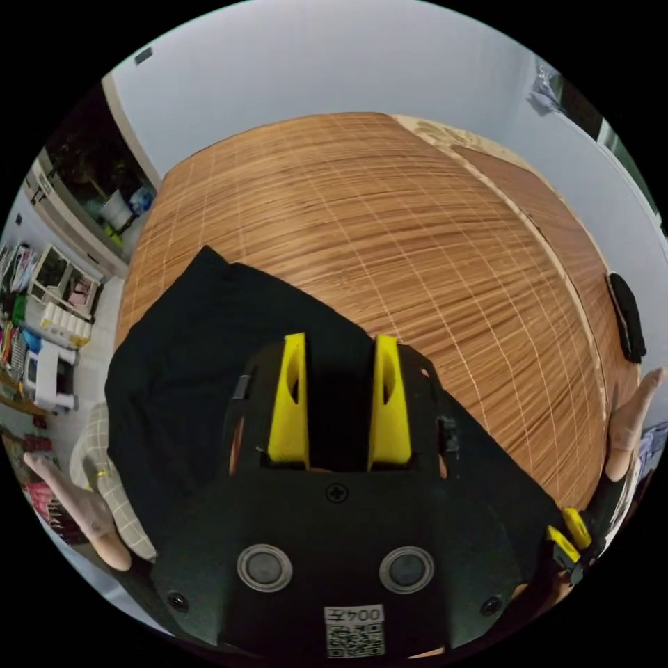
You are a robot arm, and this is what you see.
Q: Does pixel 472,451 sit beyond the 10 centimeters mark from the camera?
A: yes
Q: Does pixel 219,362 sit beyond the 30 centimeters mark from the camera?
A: no
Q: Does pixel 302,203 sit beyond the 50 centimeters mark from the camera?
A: no
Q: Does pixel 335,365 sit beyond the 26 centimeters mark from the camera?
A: no
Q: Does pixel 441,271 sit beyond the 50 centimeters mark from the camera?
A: no
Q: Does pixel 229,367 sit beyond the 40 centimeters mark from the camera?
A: no
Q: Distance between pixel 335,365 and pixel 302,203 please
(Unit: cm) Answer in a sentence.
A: The distance is about 28.3 centimeters.
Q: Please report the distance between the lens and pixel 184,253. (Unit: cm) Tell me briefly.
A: Close to 26.7 centimeters.
